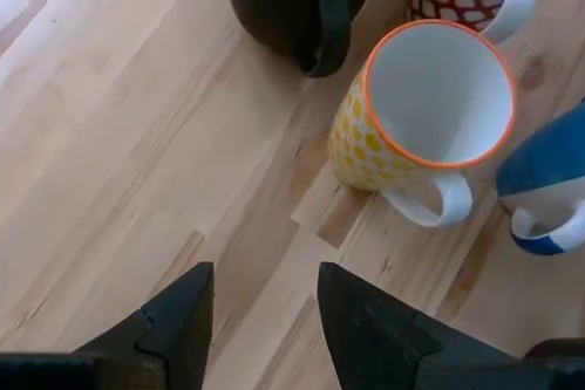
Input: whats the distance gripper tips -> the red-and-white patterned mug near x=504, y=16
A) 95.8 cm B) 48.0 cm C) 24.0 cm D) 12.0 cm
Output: C
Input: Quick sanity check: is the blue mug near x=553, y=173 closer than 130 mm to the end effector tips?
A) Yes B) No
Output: B
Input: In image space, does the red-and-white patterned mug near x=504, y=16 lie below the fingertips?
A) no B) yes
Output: A
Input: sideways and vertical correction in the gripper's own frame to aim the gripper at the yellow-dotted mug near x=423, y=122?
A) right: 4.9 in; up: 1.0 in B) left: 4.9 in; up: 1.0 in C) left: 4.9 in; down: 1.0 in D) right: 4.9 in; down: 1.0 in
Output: A
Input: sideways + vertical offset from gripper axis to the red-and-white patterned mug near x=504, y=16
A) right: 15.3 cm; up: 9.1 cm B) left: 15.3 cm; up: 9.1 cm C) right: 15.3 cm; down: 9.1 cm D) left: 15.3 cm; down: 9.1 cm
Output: A
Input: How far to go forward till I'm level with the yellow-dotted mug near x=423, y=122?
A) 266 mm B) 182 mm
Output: B
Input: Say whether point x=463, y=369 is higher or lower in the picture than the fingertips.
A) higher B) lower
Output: B
